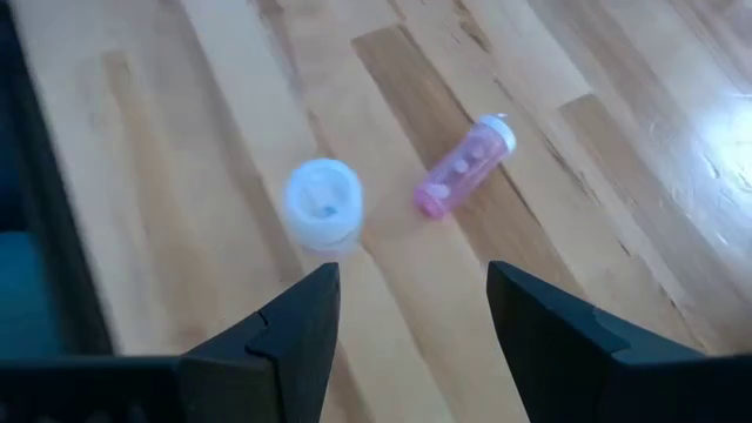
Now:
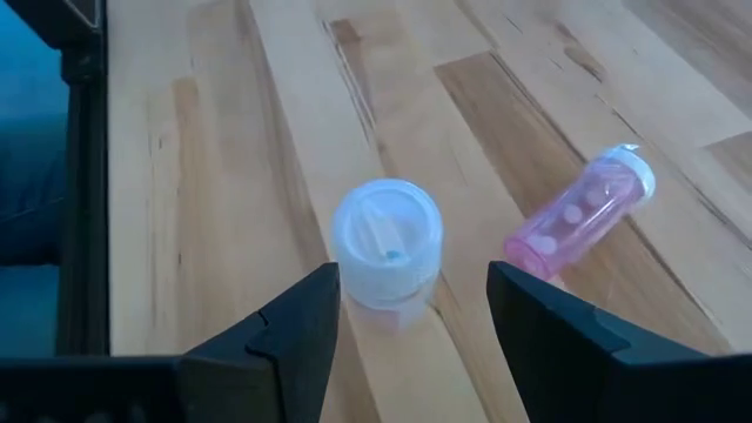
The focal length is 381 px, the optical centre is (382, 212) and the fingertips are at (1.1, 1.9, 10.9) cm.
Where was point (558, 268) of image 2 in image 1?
[451, 208]
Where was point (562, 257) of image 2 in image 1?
[453, 199]
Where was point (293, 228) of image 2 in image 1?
[241, 189]
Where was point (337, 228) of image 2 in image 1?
[287, 197]
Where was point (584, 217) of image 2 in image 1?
[469, 168]
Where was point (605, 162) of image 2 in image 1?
[484, 128]
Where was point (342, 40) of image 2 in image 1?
[266, 11]
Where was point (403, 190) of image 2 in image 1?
[334, 168]
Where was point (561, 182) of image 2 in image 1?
[453, 140]
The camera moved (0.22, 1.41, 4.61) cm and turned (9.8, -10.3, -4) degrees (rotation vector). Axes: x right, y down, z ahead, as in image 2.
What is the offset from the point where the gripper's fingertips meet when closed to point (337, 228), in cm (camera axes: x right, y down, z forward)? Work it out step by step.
In image 1: (287, 197)
Lens distortion: small
Corrected for the turn = (287, 197) rotated by (-9.8, 10.3, 4) degrees = (356, 258)
Parallax in y = 258 - 228 = 30 px
Pixels from centre = 258 - 212 = 46 px
Depth = (focal length · move down - pixels from centre · move ahead) / parallax = (381 · 1.41 - 46 · 4.61) / 30 = (537.21 - 212.06) / 30 = 325.15 / 30 = 10.8 cm
Right of the camera = (x - centre x) · depth / focal length = (337 - 382) · 10.8 / 381 = -1.3 cm
Down from the camera = (y - centre y) · depth / focal length = (228 - 212) · 10.8 / 381 = 0.5 cm
From the fingertips = (right, down, depth) - fingertips = (-1.3, 0.5, 10.8) - (1.1, 1.9, 10.9) = (-2.4, -1.4, -0.1) cm
Between the fingers? maybe
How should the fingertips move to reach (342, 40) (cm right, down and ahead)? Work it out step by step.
In image 1: (266, 11)
Lens distortion: small
Corrected for the turn = (266, 11) rotated by (-9.8, 10.3, 4) degrees = (354, 89)
Parallax in y = 89 - 40 = 49 px
Pixels from centre = 89 - 212 = -123 px
Depth = (focal length · move down - pixels from centre · move ahead) / parallax = (381 · 1.41 - (-123) · 4.61) / 49 = (537.21 - (-567.03)) / 49 = 1104.24 / 49 = 22.5 cm
Right of the camera = (x - centre x) · depth / focal length = (342 - 382) · 22.5 / 381 = -2.4 cm
Down from the camera = (y - centre y) · depth / focal length = (40 - 212) · 22.5 / 381 = -10.2 cm
From the fingertips = (right, down, depth) - fingertips = (-2.4, -10.2, 22.5) - (1.1, 1.9, 10.9) = (-3.5, -12.1, 11.6) cm
Between the fingers? no
